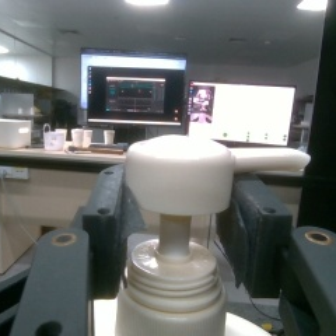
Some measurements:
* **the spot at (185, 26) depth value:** 4.02 metres.
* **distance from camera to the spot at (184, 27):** 4.02 metres.
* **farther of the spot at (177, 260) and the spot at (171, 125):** The spot at (171, 125).
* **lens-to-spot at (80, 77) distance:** 4.00 metres.
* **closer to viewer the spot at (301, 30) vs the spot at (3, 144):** The spot at (3, 144).
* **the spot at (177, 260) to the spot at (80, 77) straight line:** 4.27 metres.
